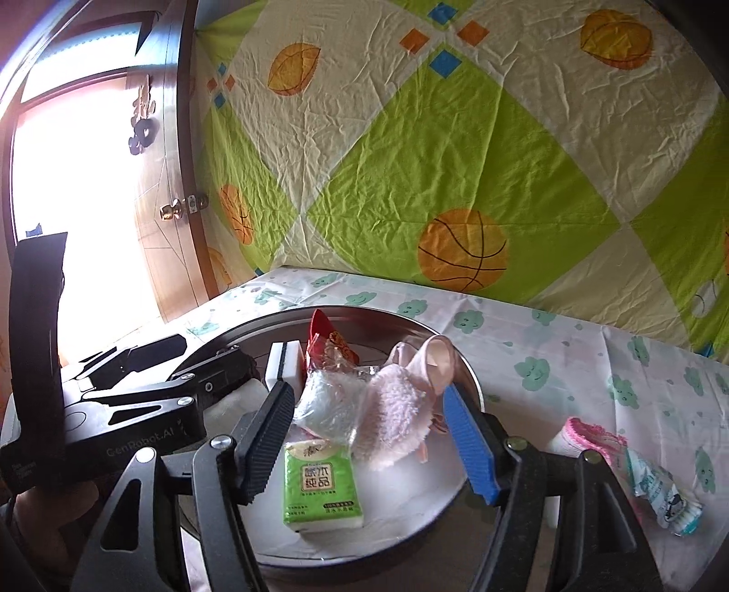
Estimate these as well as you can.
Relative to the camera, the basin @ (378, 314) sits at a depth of 29 cm.
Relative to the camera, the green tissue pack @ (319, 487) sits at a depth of 15 cm.
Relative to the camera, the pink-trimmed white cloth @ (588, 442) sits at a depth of 13 cm.
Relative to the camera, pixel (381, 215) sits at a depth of 44 cm.
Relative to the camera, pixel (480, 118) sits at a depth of 29 cm.
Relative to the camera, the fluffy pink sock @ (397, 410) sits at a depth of 18 cm.
